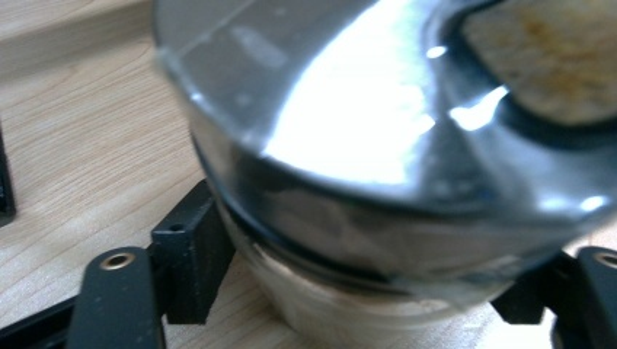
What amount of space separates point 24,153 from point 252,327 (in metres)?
0.147

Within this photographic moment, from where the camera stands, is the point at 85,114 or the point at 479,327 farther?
the point at 85,114

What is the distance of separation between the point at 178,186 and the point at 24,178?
7.6 centimetres

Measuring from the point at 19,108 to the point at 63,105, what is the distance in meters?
0.022

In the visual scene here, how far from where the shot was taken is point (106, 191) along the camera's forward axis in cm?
15.2

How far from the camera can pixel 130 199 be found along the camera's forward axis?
0.492ft

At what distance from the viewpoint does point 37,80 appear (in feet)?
0.602

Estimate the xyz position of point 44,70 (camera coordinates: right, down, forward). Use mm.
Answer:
(-159, -63, 188)

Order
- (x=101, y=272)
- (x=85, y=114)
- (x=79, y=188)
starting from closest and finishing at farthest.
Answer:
(x=101, y=272) < (x=79, y=188) < (x=85, y=114)

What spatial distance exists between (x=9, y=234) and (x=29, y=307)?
0.037 meters

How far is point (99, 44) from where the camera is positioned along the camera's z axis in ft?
0.660

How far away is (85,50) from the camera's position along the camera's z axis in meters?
0.198

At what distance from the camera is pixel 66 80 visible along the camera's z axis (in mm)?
184

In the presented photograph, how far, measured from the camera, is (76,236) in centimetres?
14.1

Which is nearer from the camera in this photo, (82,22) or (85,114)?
(85,114)

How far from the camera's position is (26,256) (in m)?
0.135

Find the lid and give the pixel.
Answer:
(341, 109)

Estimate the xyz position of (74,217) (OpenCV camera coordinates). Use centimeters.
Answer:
(-10.8, 2.0, 14.5)
